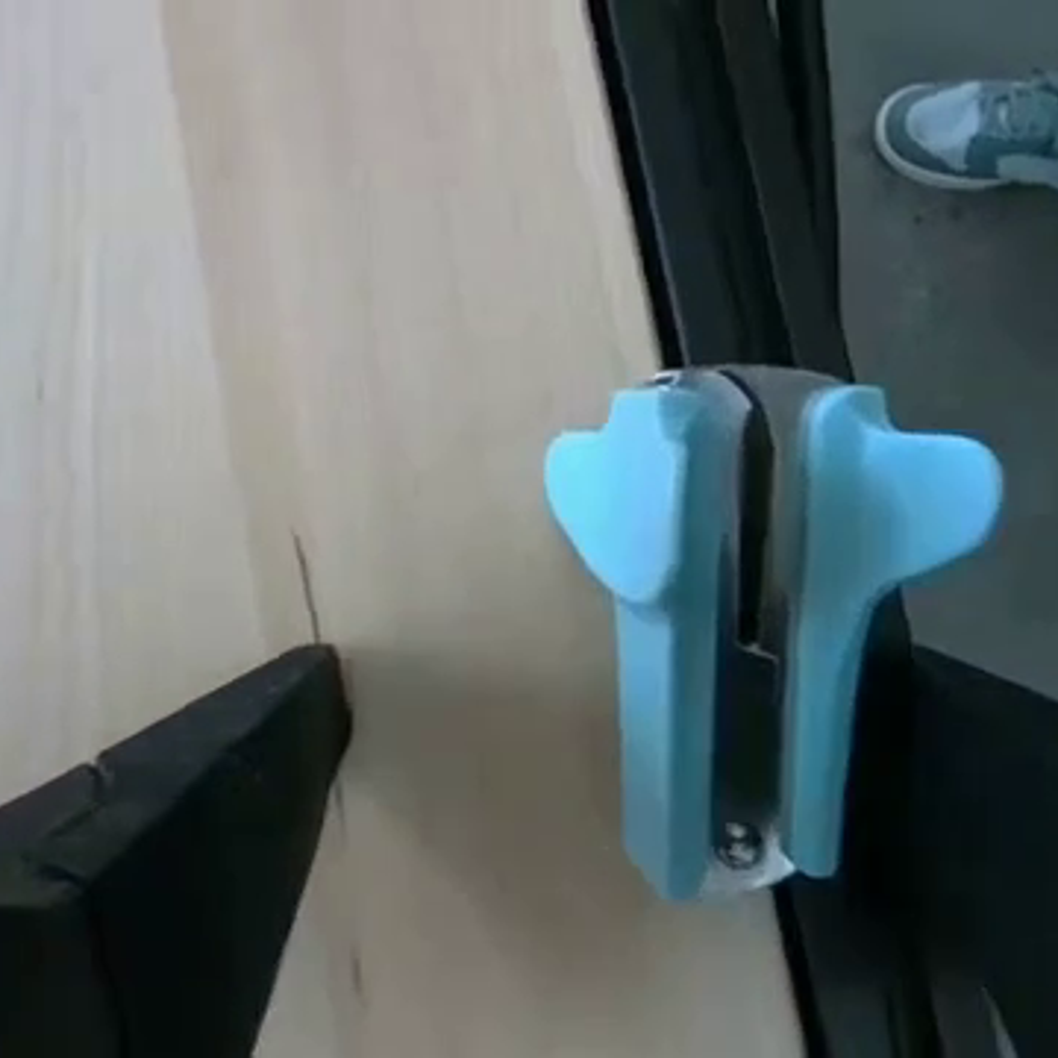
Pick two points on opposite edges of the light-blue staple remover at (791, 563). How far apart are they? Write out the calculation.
True size ≈ 4.1 cm
Opposite edges: (747, 368), (842, 789)
Apparent size = √((842 − 747)² + (789 − 368)²) = 432 px
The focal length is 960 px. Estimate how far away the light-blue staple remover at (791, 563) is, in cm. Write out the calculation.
Depth = focal length × true size / apparent size = 960 × 4.1 / 432 = 9.1 cm
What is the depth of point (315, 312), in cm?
10.8
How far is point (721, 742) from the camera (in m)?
0.091
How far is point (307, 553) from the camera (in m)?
0.106
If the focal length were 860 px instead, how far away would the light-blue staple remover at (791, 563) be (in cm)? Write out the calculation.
Depth = focal length × true size / apparent size = 860 × 4.1 / 432 = 8.2 cm
